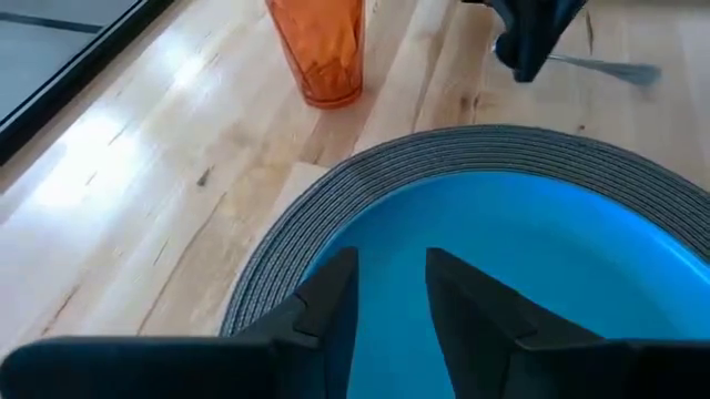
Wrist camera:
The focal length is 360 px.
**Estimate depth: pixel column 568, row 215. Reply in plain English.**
Depth: 10 in.

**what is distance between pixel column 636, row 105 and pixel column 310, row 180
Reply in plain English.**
12 in or so.

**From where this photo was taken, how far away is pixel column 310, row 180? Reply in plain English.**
I'd estimate 12 in.

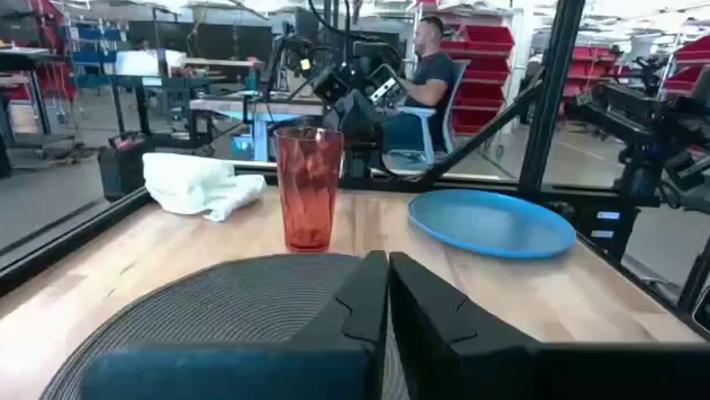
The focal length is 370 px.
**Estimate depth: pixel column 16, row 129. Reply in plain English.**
Depth: 154 in.

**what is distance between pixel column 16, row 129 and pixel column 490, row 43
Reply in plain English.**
199 in or so.

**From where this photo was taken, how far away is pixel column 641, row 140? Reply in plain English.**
I'd estimate 28 in.

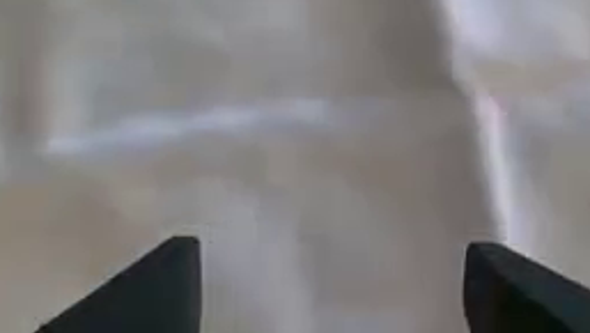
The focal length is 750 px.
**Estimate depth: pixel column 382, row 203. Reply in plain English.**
Depth: 7 in.

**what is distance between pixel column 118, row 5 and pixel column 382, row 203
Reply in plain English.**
3 in or so.

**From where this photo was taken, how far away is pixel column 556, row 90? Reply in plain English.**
I'd estimate 8 in.

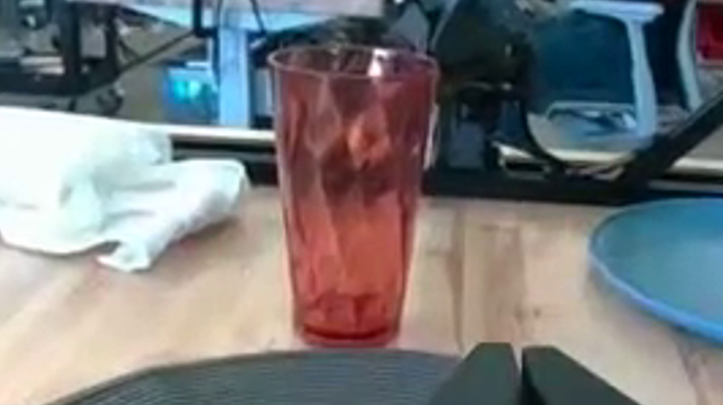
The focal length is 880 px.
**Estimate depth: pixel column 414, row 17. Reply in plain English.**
Depth: 23 in.

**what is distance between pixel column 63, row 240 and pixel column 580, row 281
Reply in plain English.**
14 in or so.

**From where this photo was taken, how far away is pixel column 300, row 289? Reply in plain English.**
I'd estimate 20 in.

